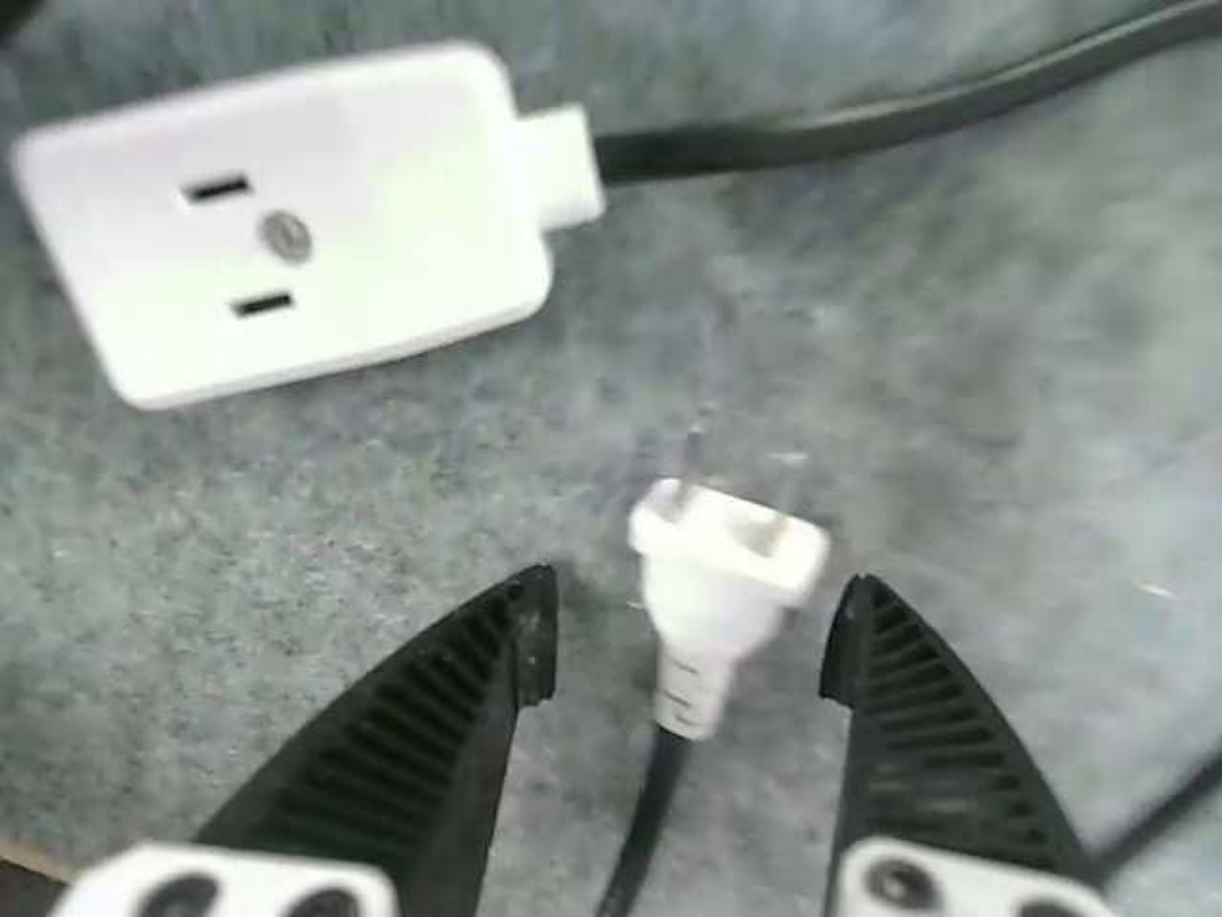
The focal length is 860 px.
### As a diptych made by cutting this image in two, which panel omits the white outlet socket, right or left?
Right.

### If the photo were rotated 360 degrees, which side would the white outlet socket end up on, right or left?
Left.

